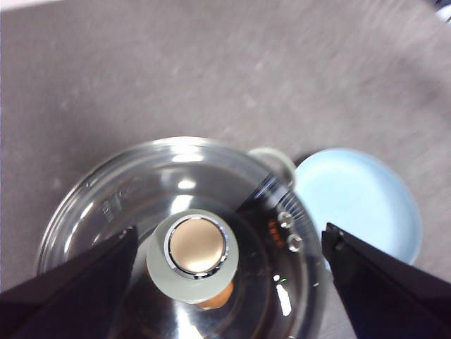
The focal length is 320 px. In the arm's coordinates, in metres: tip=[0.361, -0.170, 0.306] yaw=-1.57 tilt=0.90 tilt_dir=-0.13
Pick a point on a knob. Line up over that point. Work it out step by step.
Knob: at (198, 247)
Where the gripper would land: (206, 285)
Offset right in the image ≈ -0.008 m
Offset up in the image ≈ 0.023 m
Image right, in the arm's axes = (cos(yaw), sin(yaw)) = (cos(-1.57), sin(-1.57)) = (0.001, -1.000)
Image up, in the arm's axes = (-sin(yaw), cos(yaw)) = (1.000, 0.001)
Move = offset right · image right + offset up · image up = -0.008 · (0.001, -1.000) + 0.023 · (1.000, 0.001) = (0.023, 0.008) m
Goal = tip + move = (0.361, -0.170) + (0.023, 0.008) = (0.384, -0.162) m
Distance to move = √(0.023² + 0.008²) = 0.024 m
Already lined up (within 0.02 m)? 0.024 ≥ 0.02, so no
